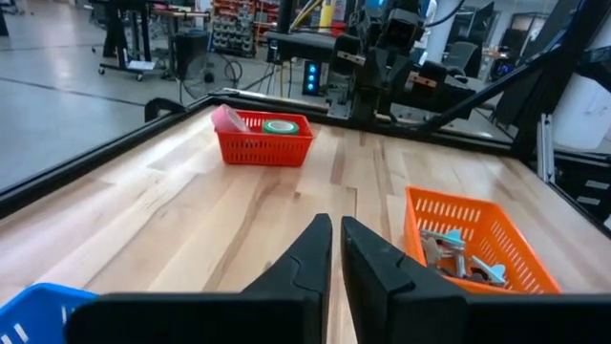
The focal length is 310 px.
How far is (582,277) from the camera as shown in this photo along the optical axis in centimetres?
32.2

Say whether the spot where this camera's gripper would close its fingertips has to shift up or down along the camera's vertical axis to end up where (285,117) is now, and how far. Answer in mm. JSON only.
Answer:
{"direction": "up", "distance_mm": 117}

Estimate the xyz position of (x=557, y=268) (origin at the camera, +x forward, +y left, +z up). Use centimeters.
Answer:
(33.0, -26.8, -10.1)

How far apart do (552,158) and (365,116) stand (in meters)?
0.335

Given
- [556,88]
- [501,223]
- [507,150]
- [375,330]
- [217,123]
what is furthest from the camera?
[507,150]

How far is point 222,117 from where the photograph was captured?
1.497ft

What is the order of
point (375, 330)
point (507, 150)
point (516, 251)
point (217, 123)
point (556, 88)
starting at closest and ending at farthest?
point (375, 330)
point (516, 251)
point (217, 123)
point (556, 88)
point (507, 150)

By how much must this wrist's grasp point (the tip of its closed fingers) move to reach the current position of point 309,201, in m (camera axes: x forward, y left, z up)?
(0.279, 0.008, -0.013)

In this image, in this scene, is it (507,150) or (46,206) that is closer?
(46,206)

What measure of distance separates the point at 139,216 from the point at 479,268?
351mm

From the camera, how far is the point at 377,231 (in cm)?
35.1

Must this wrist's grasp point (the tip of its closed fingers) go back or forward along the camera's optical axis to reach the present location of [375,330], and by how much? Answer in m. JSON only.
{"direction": "back", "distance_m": 0.042}

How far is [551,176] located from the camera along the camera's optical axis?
0.520 m

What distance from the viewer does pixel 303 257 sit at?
7.4cm

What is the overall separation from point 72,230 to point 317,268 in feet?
1.070

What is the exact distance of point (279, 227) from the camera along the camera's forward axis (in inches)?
13.25

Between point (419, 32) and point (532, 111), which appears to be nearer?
point (419, 32)

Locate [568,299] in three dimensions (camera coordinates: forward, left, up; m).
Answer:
(0.035, -0.030, -0.014)

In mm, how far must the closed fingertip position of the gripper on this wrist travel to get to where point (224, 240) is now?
226

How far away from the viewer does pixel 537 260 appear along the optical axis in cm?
26.6

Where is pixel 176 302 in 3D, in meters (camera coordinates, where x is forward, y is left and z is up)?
(0.035, 0.015, -0.015)

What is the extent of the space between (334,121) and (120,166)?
391mm

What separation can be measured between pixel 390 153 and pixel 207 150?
0.311 meters

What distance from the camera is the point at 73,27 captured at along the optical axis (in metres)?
3.727

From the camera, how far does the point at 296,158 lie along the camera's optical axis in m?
0.453

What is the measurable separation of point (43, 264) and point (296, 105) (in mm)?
508
